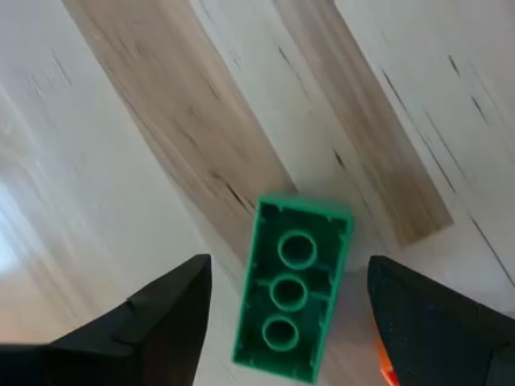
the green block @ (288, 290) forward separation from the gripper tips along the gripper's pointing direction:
15 mm.
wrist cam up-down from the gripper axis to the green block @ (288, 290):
Down by 15 mm.
